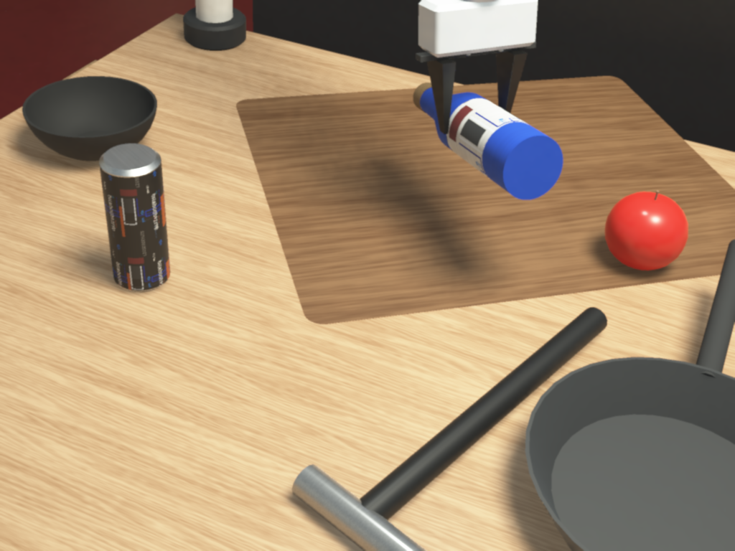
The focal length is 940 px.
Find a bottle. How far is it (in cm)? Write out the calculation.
Position in the image: (497, 143)
Edges: (469, 163), (502, 108)
Apparent span = √((502 − 469)² + (163 − 108)²) = 64 px
Real span ≈ 5.9 cm
Depth = focal length × real span ÷ apparent span = 940 × 5.9 ÷ 64 = 86.7 cm
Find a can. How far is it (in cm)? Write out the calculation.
Position in the image: (136, 216)
Edges: (128, 143), (143, 291)
Apparent span = √((143 − 128)² + (291 − 143)²) = 149 px
Real span ≈ 13.9 cm
Depth = focal length × real span ÷ apparent span = 940 × 13.9 ÷ 149 = 87.7 cm
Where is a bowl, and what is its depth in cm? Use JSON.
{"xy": [90, 115], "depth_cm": 111.7}
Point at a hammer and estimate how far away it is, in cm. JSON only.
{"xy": [440, 449], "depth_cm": 72.1}
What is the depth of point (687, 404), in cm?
78.9
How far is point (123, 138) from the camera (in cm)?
102.1
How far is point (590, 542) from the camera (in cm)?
68.6
